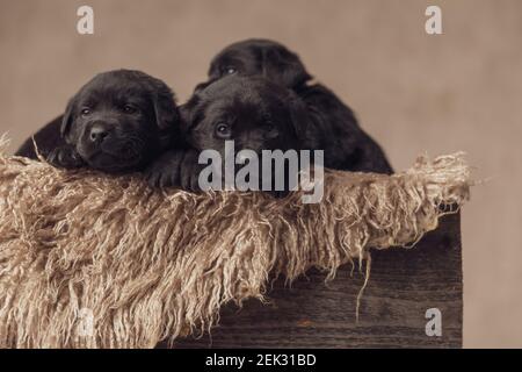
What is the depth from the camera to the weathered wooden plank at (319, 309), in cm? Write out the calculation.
Edge pixels: (175, 341), (462, 339)
Physical size across the line of sight ≈ 23.3 cm
Size in the image = √((462 − 175)² + (341 − 339)²) = 287 px
Focal length ≈ 1660 px
Distance = focal length × physical size / size in the image = 1660 × 23.3 / 287 = 134.8 cm
